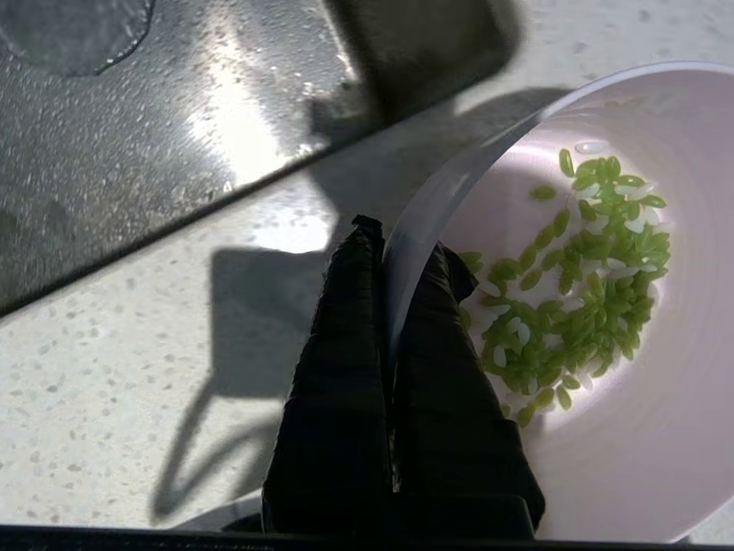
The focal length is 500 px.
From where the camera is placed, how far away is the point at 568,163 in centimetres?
14.8

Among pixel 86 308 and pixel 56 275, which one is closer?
pixel 86 308

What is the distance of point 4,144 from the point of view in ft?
1.214

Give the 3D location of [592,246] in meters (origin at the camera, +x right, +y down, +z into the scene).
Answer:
(0.067, -0.009, 0.154)

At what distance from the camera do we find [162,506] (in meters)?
0.181

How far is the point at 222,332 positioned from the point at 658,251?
14.4 cm

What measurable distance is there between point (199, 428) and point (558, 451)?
12.3cm

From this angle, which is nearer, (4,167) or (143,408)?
(143,408)

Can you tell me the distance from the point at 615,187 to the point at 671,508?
0.301ft

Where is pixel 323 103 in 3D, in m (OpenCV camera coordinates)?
(-0.033, -0.130, 0.378)

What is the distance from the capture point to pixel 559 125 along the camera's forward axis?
0.143 m

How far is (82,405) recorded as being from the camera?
0.173 meters

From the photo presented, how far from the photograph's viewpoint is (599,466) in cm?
15.5

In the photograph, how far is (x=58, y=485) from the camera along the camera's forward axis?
0.176 metres

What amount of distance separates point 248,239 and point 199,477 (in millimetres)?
91

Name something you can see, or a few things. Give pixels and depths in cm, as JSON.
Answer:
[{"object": "bowl", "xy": [707, 306], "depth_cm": 15.4}]

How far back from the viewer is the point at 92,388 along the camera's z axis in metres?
0.173

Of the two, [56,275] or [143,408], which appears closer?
[143,408]
